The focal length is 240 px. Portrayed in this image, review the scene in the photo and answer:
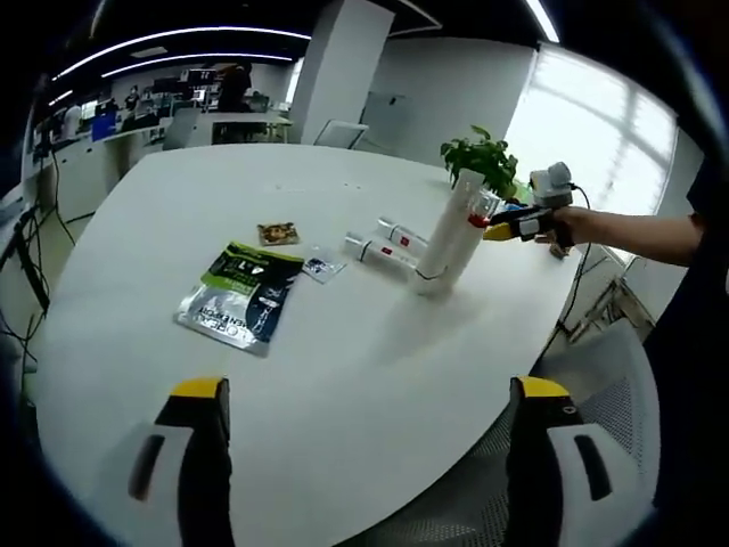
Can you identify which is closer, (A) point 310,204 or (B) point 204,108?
(A) point 310,204

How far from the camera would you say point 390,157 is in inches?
50.68

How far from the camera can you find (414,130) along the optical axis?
9.073ft

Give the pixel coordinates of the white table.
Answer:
(342, 375)

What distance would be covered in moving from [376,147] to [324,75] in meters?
1.48

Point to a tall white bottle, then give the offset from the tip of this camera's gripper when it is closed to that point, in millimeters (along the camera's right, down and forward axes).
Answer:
(449, 242), offset (106, -89, 172)

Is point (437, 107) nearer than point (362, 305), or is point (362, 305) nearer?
point (362, 305)

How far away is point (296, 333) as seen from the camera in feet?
0.79

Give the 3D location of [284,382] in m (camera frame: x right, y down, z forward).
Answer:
(-0.078, 0.100, 0.193)

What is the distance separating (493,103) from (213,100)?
459.0 cm

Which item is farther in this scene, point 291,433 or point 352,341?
point 352,341

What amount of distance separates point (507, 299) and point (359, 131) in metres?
1.34

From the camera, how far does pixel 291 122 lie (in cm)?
206.4

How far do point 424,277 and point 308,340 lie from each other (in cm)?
17.8

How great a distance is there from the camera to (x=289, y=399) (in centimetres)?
18.2

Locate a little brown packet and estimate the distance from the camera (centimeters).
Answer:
(277, 234), 37.1 centimeters

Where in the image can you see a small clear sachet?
(321, 269)

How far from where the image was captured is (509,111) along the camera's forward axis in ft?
5.95

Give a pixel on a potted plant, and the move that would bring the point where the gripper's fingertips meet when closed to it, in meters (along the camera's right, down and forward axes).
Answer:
[484, 160], offset (0.479, -0.514, 0.711)

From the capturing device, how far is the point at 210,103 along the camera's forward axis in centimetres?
289.6

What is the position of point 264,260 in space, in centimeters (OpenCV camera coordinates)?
(-14.5, -1.6, 31.1)

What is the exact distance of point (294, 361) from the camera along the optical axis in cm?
21.3
